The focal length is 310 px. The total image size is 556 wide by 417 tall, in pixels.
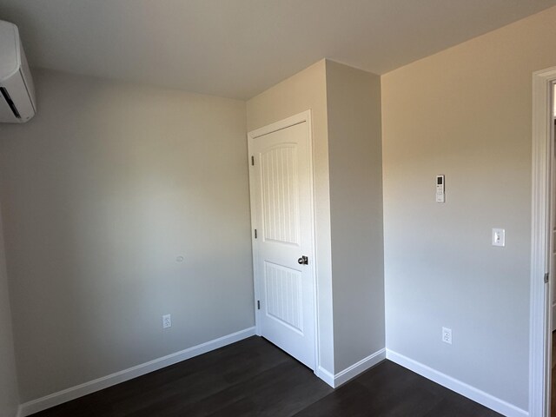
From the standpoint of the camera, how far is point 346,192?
7.39 ft

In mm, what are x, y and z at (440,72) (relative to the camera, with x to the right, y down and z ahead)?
(1113, -929, 2092)

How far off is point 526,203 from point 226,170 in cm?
223

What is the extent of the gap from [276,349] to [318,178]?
5.36ft

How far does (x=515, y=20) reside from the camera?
1711mm

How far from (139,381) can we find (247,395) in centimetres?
89

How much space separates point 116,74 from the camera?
221 cm

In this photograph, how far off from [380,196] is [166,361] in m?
2.27

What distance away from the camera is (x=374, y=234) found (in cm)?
247

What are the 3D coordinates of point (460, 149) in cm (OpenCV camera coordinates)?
(120, -39, 203)

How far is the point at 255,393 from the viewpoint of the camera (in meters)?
2.22

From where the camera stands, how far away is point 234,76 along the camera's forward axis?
7.68ft

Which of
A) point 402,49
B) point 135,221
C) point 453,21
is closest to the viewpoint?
point 453,21

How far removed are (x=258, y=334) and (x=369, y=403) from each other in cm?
130

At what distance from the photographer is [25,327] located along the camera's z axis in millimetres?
2039

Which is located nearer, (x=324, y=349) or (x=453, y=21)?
(x=453, y=21)

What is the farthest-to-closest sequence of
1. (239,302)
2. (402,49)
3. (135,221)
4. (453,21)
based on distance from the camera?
(239,302) → (135,221) → (402,49) → (453,21)

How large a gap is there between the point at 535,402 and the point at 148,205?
2871 millimetres

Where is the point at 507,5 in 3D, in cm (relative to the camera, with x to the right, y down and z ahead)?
(117, -103, 156)

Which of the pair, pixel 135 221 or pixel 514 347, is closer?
pixel 514 347

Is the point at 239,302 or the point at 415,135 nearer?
the point at 415,135

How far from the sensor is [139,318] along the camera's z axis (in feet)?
8.04

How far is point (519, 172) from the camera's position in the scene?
178 centimetres
